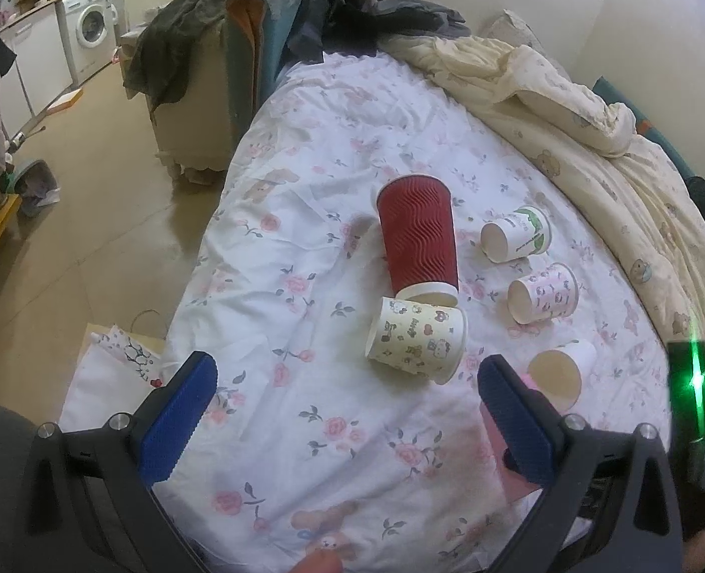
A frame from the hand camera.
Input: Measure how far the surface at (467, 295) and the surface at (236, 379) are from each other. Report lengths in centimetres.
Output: 25.5
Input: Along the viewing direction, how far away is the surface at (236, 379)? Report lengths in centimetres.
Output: 20.8
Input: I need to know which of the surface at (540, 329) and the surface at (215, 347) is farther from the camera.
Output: surface at (540, 329)
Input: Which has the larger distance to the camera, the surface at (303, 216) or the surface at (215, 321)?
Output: surface at (303, 216)
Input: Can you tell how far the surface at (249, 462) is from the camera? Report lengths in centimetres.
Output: 18.4
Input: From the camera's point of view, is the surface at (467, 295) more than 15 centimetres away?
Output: yes
